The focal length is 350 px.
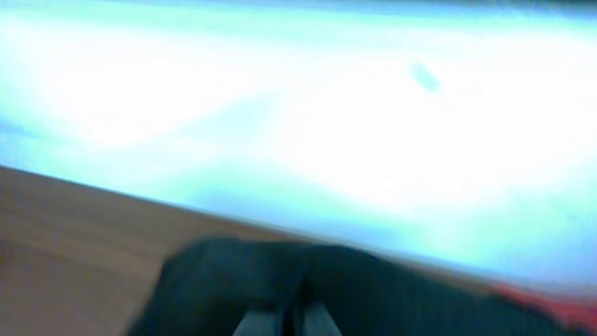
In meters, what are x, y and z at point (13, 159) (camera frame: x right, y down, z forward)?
(-0.617, -0.017, 0.724)

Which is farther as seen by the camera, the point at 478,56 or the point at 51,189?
the point at 51,189

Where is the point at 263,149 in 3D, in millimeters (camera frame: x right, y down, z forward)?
(-52, -27, 503)

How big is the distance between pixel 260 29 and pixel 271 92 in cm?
7.9

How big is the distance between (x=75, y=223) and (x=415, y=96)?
2.087 feet

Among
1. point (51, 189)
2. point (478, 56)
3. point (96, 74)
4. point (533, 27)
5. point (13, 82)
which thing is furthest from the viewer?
point (51, 189)

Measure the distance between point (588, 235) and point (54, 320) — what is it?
0.757m

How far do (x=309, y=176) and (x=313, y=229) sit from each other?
130 mm

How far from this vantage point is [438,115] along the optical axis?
39.2cm

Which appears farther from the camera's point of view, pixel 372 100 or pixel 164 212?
pixel 164 212

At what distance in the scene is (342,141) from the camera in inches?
17.95

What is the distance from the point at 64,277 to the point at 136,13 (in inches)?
17.63

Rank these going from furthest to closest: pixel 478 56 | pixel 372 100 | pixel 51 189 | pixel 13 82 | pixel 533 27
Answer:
pixel 51 189
pixel 13 82
pixel 372 100
pixel 478 56
pixel 533 27

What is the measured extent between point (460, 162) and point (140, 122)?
46.0 centimetres

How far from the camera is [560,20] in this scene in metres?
0.308

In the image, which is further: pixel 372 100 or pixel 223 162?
pixel 223 162

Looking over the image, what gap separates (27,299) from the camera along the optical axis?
0.537 m

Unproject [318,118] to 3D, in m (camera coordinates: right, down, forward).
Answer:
(0.025, -0.063, 0.440)

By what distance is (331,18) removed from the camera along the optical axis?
1.161 ft

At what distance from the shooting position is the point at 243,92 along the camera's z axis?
0.444 meters

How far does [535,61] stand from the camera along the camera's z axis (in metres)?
0.329

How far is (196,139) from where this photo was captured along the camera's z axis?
0.525m

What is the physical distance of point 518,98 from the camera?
357 mm
